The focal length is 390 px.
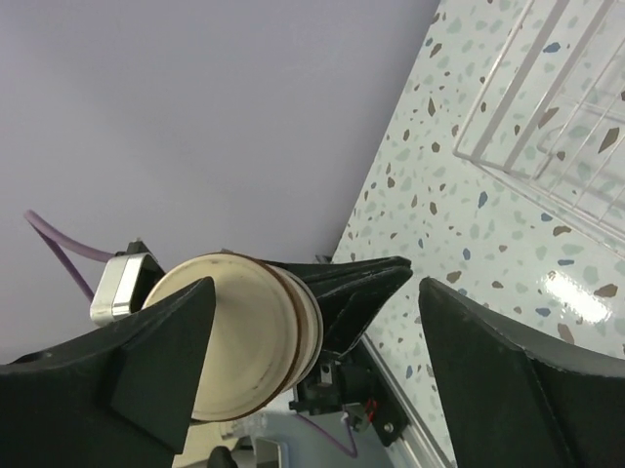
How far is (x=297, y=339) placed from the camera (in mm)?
164

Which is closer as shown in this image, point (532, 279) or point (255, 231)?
point (532, 279)

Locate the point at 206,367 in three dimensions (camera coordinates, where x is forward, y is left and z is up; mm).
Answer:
(158, 47, -53)

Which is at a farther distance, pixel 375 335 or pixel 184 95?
pixel 375 335

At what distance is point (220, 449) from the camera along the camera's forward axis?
1988 mm

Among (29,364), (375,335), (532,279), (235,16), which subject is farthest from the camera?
(375,335)

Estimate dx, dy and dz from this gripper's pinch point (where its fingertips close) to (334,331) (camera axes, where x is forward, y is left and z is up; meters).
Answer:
(0.105, -0.011, -0.043)

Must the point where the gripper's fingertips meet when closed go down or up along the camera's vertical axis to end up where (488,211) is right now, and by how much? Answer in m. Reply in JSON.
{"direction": "up", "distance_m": 0.054}

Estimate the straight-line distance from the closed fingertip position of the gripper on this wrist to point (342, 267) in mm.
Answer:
93

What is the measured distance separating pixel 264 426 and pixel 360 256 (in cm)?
55.1

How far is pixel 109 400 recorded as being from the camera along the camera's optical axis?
78 mm

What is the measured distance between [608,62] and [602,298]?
0.233 meters

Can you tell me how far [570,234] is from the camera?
0.393 metres

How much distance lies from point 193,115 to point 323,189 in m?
0.275

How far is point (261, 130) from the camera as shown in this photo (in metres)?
0.641

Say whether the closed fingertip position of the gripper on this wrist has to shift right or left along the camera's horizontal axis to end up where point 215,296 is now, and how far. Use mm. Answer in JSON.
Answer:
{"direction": "left", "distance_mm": 40}

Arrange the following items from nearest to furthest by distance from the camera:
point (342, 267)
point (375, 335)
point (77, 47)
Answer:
point (342, 267), point (77, 47), point (375, 335)

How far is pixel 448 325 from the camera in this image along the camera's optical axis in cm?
11.3

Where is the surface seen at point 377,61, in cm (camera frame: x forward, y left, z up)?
(64.9, -9.7, 30.3)

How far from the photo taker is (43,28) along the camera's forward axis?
0.471 m

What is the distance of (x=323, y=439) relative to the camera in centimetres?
75.4

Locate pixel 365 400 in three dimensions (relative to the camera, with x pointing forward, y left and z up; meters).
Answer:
(0.624, -0.074, -0.262)

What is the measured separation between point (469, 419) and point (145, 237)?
669 millimetres

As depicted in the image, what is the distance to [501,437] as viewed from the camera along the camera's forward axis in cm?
8.0

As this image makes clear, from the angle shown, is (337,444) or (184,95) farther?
(337,444)

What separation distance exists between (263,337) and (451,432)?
0.080 meters

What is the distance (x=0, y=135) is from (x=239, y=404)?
0.575 meters
